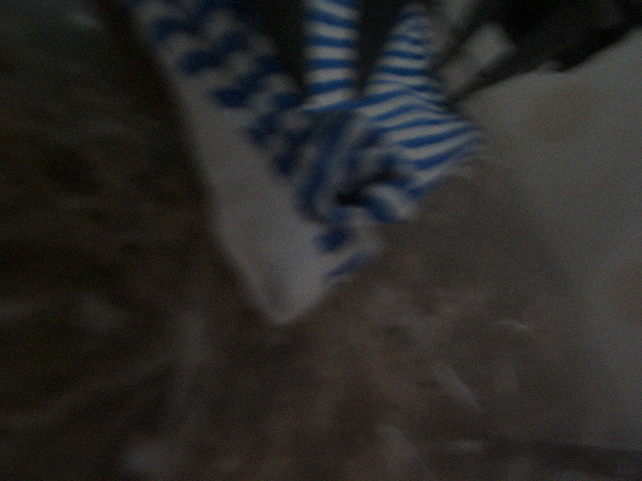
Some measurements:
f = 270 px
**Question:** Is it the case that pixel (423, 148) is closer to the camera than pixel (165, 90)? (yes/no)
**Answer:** no

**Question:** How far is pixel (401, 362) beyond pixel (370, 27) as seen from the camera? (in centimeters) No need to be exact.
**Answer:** approx. 3 cm

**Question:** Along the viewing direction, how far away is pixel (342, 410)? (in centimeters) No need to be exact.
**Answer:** approx. 7 cm

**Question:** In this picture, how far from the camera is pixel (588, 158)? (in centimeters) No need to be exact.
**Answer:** approx. 47 cm

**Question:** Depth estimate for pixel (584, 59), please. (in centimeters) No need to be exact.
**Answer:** approx. 18 cm

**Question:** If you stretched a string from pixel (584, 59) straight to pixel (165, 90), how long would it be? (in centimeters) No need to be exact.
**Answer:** approx. 26 cm

